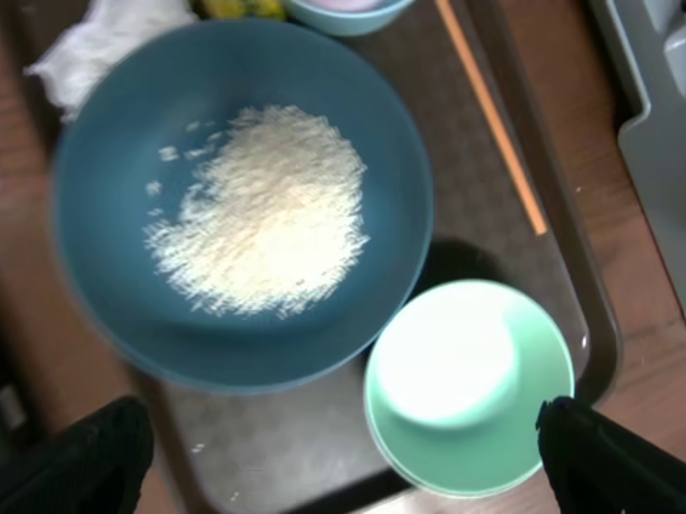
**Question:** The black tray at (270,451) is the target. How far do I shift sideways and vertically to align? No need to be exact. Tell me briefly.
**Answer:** Shift it 0.05 m left and 0.17 m down.

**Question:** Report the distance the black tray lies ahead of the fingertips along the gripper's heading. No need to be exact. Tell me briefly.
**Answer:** Approx. 0.14 m.

